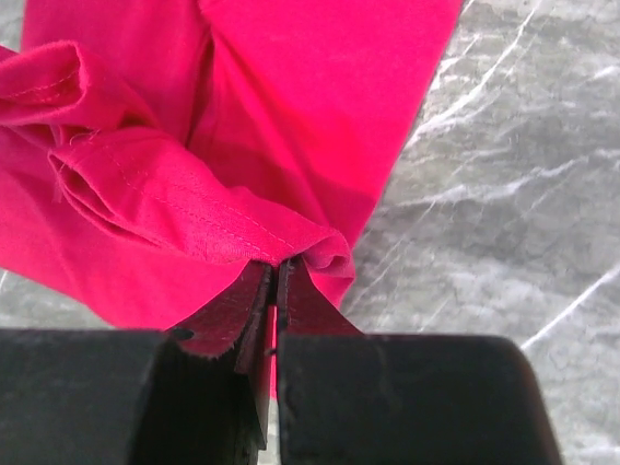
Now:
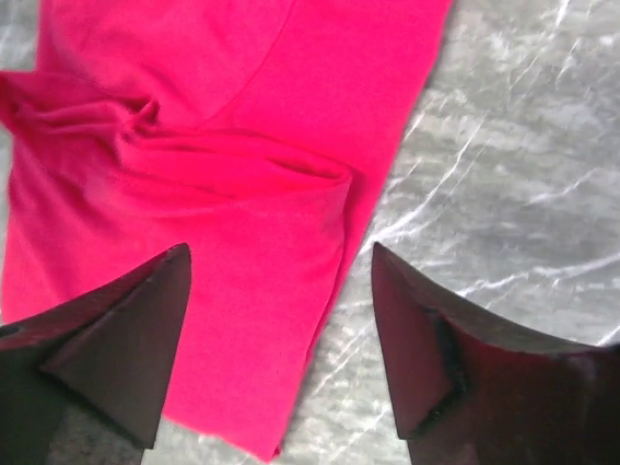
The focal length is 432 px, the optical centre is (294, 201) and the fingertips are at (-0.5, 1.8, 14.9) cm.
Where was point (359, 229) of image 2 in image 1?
[407, 117]
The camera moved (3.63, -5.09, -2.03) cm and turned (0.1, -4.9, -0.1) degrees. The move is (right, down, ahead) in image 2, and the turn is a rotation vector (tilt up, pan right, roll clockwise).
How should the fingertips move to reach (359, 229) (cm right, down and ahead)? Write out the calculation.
Same point in image 1: (407, 117)
Lens distortion: small
Without the rotation = (407, 117) rotated by (-0.1, 4.9, 0.1) degrees = (448, 116)
Disparity in y = 116 - 229 = -113 px
Pixels from centre = 116 - 201 = -85 px
Depth = (focal length * move down - pixels from centre * move ahead) / disparity = (432 * (-5.09) - (-85) * (-2.03)) / (-113) = (-2198.88 - 172.55) / (-113) = -2371.43 / (-113) = 21.0 cm
Right of the camera = (x - centre x) * depth / focal length = (359 - 294) * 21.0 / 432 = 3.2 cm
Down from the camera = (y - centre y) * depth / focal length = (229 - 201) * 21.0 / 432 = 1.4 cm
From the fingertips = (right, down, depth) - fingertips = (3.2, 1.4, 21.0) - (-0.5, 1.8, 14.9) = (3.7, -0.4, 6.1) cm
Between the fingers? no
